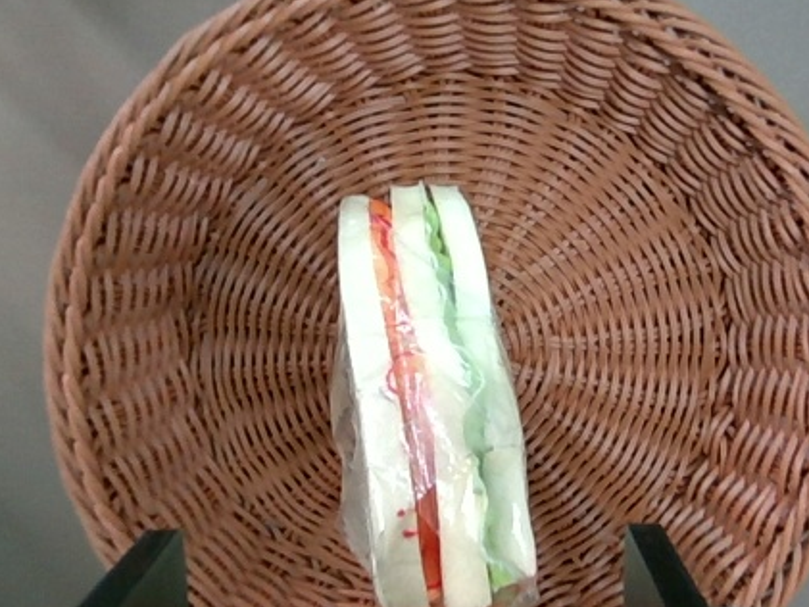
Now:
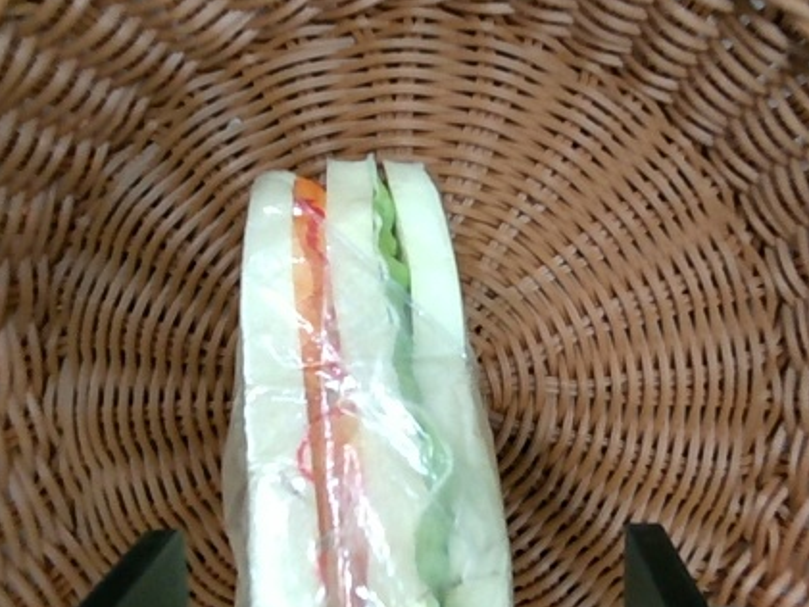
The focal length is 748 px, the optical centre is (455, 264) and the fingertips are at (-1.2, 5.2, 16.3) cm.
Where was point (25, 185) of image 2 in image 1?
[180, 211]
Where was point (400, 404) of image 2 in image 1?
[450, 346]
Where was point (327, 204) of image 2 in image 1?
[393, 217]
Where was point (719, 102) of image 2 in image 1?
[668, 133]
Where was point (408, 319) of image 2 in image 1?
[452, 293]
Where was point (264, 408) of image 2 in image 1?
[362, 351]
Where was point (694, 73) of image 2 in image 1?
[649, 114]
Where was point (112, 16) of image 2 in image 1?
[240, 93]
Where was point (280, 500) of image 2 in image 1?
[378, 404]
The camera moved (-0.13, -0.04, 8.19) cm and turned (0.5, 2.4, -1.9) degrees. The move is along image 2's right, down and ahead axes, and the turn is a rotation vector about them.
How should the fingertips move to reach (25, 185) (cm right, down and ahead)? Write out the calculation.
Same point in image 1: (180, 211)
Lens distortion: small
Corrected for the turn = (180, 211) rotated by (-0.5, -2.4, 1.9) degrees = (146, 207)
Shift in x = 146 − 25 = 121 px
Pixels from centre = 146 − 455 = -309 px
Depth = (focal length × move right − pixels from centre × move ahead) ÷ shift = (748 × (-0.13) − (-309) × 8.19) ÷ 121 = (-97.24 − (-2530.71)) ÷ 121 = 2433.47 ÷ 121 = 20.1 cm
Right of the camera = (x − centre x) × depth ÷ focal length = (25 − 455) × 20.1 ÷ 748 = -11.6 cm
Down from the camera = (y − centre y) × depth ÷ focal length = (185 − 264) × 20.1 ÷ 748 = -2.1 cm
Offset = (right, down, depth) − fingertips = (-11.6, -2.1, 20.1) − (-1.2, 5.2, 16.3) = (-10.4, -7.3, 3.8) cm
Between the fingers? no
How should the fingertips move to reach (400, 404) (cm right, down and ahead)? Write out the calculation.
Same point in image 1: (450, 346)
Lens distortion: small
Corrected for the turn = (450, 346) rotated by (-0.5, -2.4, 1.9) degrees = (416, 352)
Shift in y = 352 − 404 = -52 px
Pixels from centre = 352 − 264 = 88 px
Depth = (focal length × move down − pixels from centre × move ahead) ÷ shift = (748 × (-0.04) − 88 × 8.19) ÷ (-52) = (-29.92 − 720.72) ÷ (-52) = -750.64 ÷ (-52) = 14.4 cm
Right of the camera = (x − centre x) × depth ÷ focal length = (400 − 455) × 14.4 ÷ 748 = -1.1 cm
Down from the camera = (y − centre y) × depth ÷ focal length = (404 − 264) × 14.4 ÷ 748 = 2.7 cm
Offset = (right, down, depth) − fingertips = (-1.1, 2.7, 14.4) − (-1.2, 5.2, 16.3) = (0.1, -2.5, -1.9) cm
Between the fingers? no
